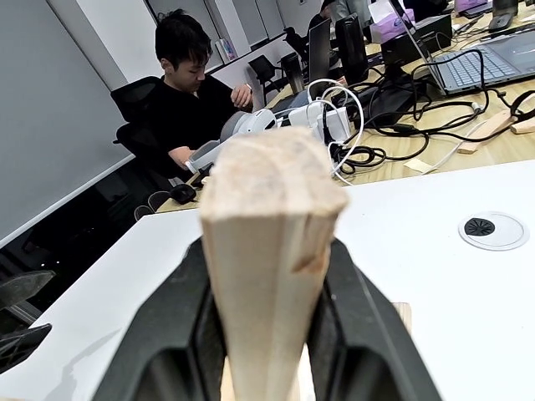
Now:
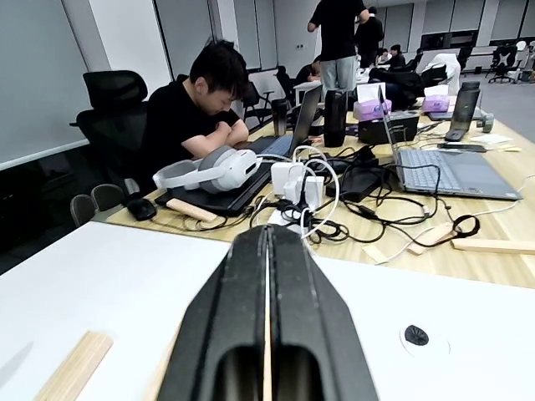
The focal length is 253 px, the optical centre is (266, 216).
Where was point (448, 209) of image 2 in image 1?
[502, 96]
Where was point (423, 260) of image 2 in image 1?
[478, 155]
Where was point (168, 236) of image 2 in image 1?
hidden
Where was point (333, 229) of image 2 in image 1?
[367, 155]
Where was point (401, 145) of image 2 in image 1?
[437, 54]
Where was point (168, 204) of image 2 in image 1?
[203, 182]
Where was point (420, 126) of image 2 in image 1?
[455, 28]
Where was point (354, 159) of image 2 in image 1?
[382, 81]
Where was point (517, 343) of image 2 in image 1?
out of view
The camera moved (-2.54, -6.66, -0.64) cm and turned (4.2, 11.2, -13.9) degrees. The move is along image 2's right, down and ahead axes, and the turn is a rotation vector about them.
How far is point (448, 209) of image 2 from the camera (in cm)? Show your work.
In image 1: (502, 96)
Lens distortion: small
Without the rotation = (502, 96) rotated by (-4.2, -11.2, 13.9) degrees = (435, 178)
Parallax in y = 178 − 209 = -31 px
Pixels from centre = 178 − 216 = -38 px
Depth = (focal length × move down − pixels from centre × move ahead) ÷ parallax = (253 × (-6.66) − (-38) × (-0.64)) ÷ (-31) = (-1684.98 − 24.32) ÷ (-31) = -1709.3 ÷ (-31) = 55.1 cm
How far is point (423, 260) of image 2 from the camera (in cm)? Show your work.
In image 1: (478, 155)
Lens distortion: small
Without the rotation = (478, 155) rotated by (-4.2, -11.2, 13.9) degrees = (409, 221)
Parallax in y = 221 − 260 = -39 px
Pixels from centre = 221 − 216 = 5 px
Depth = (focal length × move down − pixels from centre × move ahead) ÷ parallax = (253 × (-6.66) − 5 × (-0.64)) ÷ (-39) = (-1684.98 − (-3.2)) ÷ (-39) = -1681.78 ÷ (-39) = 43.1 cm
